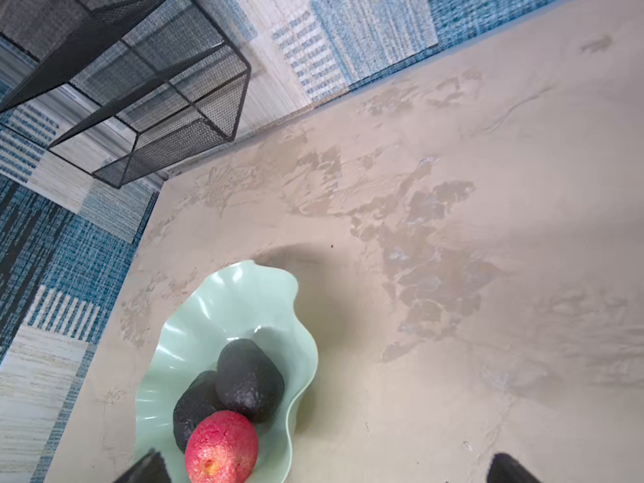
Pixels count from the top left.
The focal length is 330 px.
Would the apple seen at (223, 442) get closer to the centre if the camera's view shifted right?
no
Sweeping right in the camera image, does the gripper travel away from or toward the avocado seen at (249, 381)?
away from
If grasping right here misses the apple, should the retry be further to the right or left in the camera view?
left
